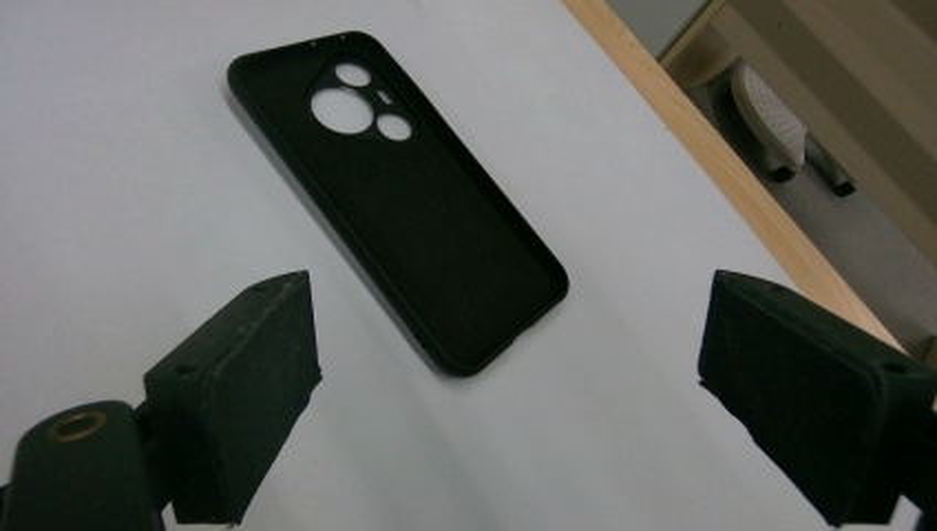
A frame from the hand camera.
1. Guess the length of the case. Answer in m. Leave out the unit.
0.170
2. How far is the case from where the picture was taken? Answer in m. Leave out the unit.
0.218
